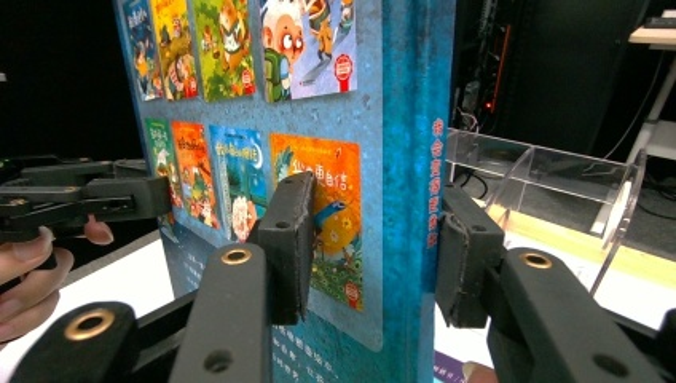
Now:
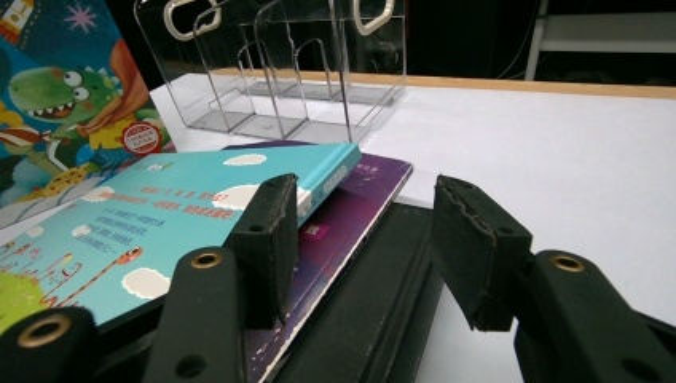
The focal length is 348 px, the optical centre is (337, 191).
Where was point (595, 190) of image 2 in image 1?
out of view
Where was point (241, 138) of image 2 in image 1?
hidden
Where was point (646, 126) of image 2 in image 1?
out of view
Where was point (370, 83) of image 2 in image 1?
hidden
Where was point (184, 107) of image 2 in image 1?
hidden
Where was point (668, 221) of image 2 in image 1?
out of view
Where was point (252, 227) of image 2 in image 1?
on the gripper
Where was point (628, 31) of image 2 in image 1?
out of view
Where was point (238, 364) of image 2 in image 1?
on the gripper
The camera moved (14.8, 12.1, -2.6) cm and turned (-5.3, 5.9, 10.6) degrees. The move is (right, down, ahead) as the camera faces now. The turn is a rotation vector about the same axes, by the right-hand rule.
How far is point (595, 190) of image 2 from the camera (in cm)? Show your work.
Match in image 1: out of view, so can't triangulate
Depth by eye ≈ 23.8 cm
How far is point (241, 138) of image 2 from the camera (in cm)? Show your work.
Match in image 1: hidden, so can't triangulate
Depth by eye ≈ 38.0 cm
